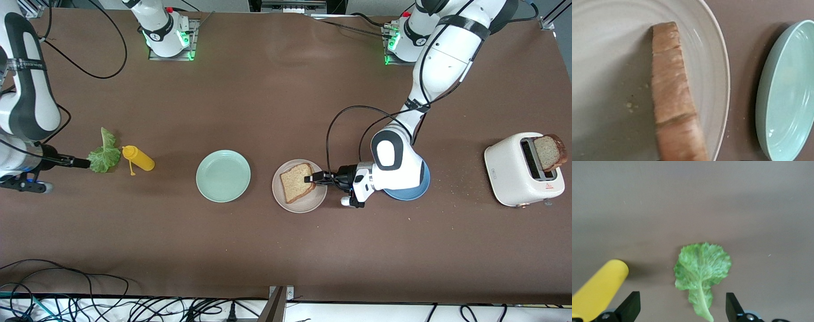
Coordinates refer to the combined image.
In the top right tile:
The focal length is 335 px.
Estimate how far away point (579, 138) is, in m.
0.199
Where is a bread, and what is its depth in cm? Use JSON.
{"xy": [684, 145], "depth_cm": 14.9}
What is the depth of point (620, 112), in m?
0.224
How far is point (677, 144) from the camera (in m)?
0.149
